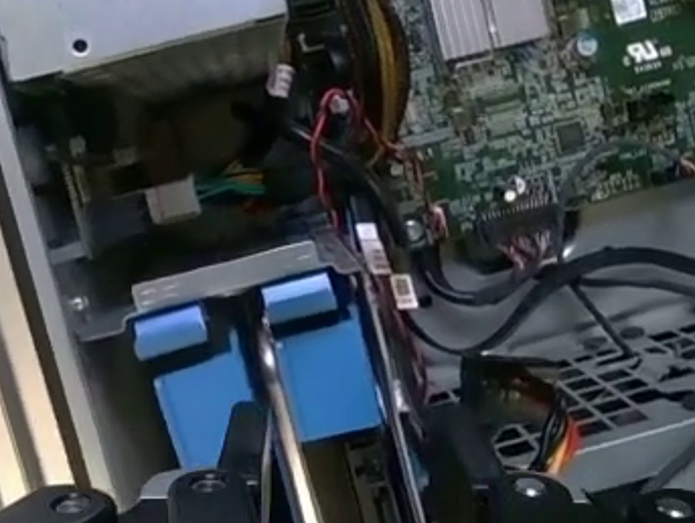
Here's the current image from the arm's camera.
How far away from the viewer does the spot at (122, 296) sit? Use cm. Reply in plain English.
The distance between the lens and the spot at (122, 296) is 20.2 cm.
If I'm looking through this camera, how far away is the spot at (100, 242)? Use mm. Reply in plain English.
The spot at (100, 242) is at a depth of 199 mm.
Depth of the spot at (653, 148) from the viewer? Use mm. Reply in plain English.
Relative to the camera, the spot at (653, 148) sits at a depth of 338 mm.
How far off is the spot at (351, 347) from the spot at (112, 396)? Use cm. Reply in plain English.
The actual distance between the spot at (112, 396) and the spot at (351, 347) is close to 5.8 cm.
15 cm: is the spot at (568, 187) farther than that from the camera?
Yes
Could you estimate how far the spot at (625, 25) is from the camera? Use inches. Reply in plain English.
Seen from the camera, the spot at (625, 25) lies at a depth of 12.9 in.
